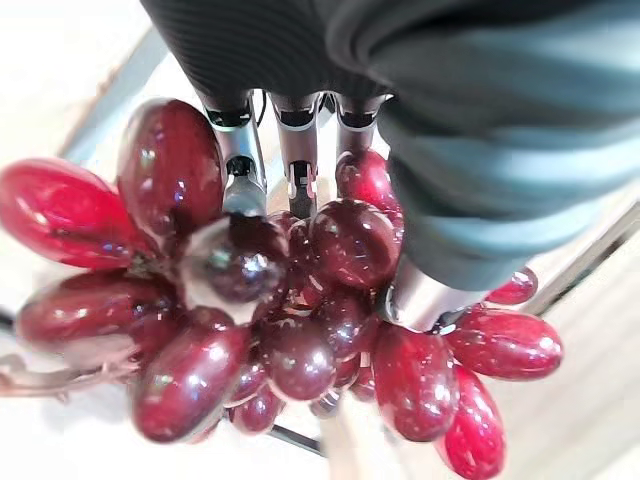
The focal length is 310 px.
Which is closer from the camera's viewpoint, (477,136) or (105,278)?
(477,136)

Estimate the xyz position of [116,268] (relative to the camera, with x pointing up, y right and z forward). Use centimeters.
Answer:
(-0.2, -5.5, 8.2)

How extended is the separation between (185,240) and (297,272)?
3.2 centimetres

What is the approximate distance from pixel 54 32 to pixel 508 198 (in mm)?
203

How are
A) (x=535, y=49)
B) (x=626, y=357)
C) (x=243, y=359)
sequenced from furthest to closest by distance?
(x=626, y=357), (x=243, y=359), (x=535, y=49)

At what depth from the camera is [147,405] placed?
6.7cm

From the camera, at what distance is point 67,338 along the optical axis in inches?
2.82

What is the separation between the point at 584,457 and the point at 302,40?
0.183 m

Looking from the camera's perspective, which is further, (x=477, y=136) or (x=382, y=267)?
(x=382, y=267)

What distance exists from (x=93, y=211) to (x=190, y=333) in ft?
0.125

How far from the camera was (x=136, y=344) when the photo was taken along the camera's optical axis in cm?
7.9

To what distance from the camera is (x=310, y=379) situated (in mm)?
83

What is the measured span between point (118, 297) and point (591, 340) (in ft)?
0.627

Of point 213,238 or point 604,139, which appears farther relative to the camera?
point 213,238

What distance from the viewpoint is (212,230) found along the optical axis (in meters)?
0.080

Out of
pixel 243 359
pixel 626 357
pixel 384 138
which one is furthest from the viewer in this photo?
pixel 626 357

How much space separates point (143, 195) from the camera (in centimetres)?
7.9

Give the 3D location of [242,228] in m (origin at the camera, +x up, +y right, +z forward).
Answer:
(0.008, -0.022, 0.082)

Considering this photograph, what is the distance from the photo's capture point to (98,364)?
3.09 inches

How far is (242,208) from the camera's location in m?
0.093

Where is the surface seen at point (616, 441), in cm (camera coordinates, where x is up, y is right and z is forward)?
(-7.5, 11.9, 12.8)

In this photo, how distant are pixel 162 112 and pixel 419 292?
0.261ft

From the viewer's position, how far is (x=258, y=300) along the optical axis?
0.265 ft
